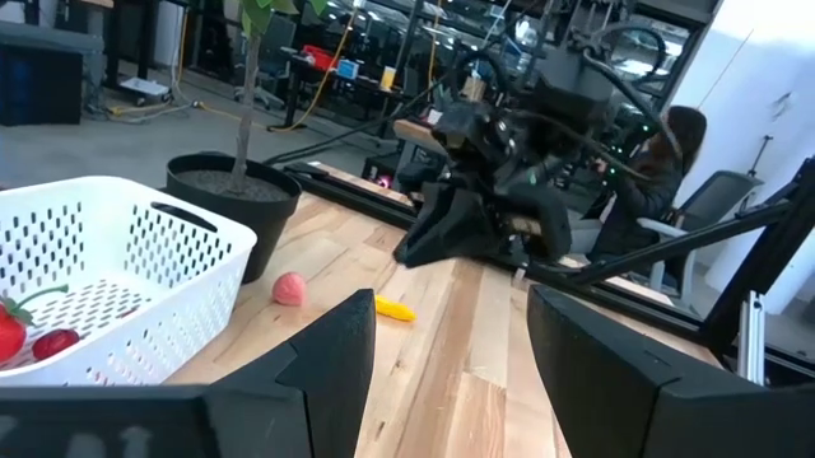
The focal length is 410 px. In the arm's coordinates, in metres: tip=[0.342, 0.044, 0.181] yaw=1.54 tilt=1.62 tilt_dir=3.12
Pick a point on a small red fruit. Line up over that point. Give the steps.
Small red fruit: pixel (60, 337)
Where the gripper would land: below the picture
Gap right in the picture: about -0.193 m
Gap up in the picture: about 0.129 m
Picture right, in the arm's axes = (cos(yaw), sin(yaw)) = (cos(1.54), sin(1.54)) = (0.031, 1.000)
Picture up, in the arm's axes = (-sin(yaw), cos(yaw)) = (-1.000, 0.031)
Move = gap right * picture right + gap up * picture up = -0.193 * (0.031, 1.000) + 0.129 * (-1.000, 0.031) = (-0.135, -0.189) m
New position = tip + move = (0.342, 0.044) + (-0.135, -0.189) = (0.207, -0.145) m
Distance to move = sqrt((-0.135)^2 + (-0.189)^2) = 0.232 m
Lined up already (within 0.02 m)? 0.232 >= 0.02, so no
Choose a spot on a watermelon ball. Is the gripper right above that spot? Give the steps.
Watermelon ball: pixel (289, 285)
Where the gripper would land: below the picture
Gap right in the picture: about -0.085 m
Gap up in the picture: about 0.267 m
Picture right, in the arm's axes = (cos(yaw), sin(yaw)) = (cos(1.54), sin(1.54)) = (0.031, 1.000)
Picture up, in the arm's axes = (-sin(yaw), cos(yaw)) = (-1.000, 0.031)
Move = gap right * picture right + gap up * picture up = -0.085 * (0.031, 1.000) + 0.267 * (-1.000, 0.031) = (-0.270, -0.077) m
New position = tip + move = (0.342, 0.044) + (-0.270, -0.077) = (0.072, -0.033) m
Distance to move = sqrt((-0.270)^2 + (-0.077)^2) = 0.281 m
Lined up (within 0.02 m)? 0.281 >= 0.02, so no
